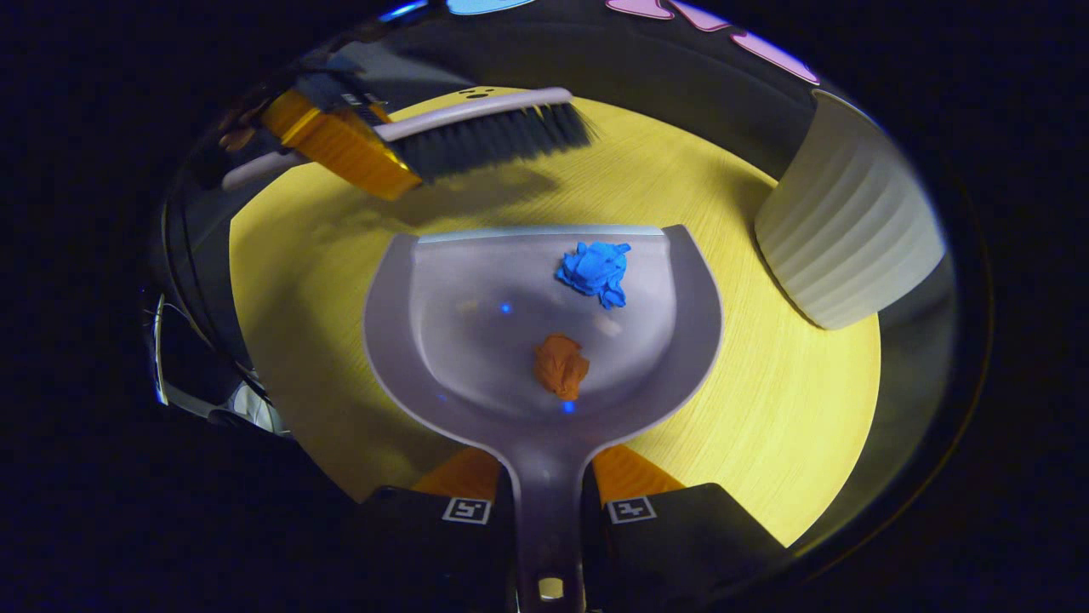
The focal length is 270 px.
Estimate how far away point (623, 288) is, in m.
0.16
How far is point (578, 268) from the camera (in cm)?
15.8
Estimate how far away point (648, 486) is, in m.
0.08
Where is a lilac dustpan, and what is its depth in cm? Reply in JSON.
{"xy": [476, 340], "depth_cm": 15.5}
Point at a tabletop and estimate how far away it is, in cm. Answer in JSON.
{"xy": [766, 409], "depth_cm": 13.3}
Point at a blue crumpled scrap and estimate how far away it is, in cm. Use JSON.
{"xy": [595, 271], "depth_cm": 15.9}
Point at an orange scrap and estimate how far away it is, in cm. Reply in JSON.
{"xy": [561, 365], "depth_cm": 14.3}
